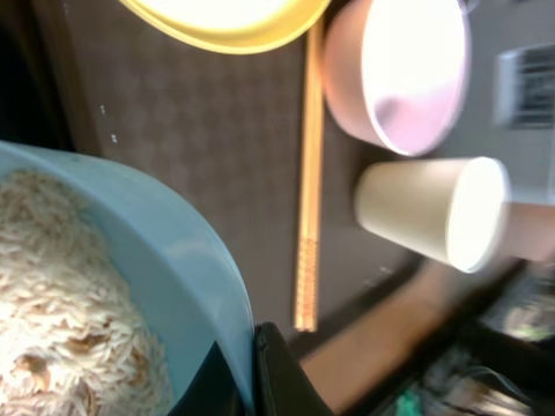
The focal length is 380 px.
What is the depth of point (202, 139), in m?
0.219
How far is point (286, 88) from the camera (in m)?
0.248
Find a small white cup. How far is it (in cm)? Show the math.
Pixel: (430, 202)
Opposite edges: (431, 161), (431, 257)
Apparent span = 257 - 161 = 96 px
Real span ~ 6.7 cm
Distance = focal length * real span / apparent span = 380 * 6.7 / 96 = 26.5 cm
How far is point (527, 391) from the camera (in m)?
0.386
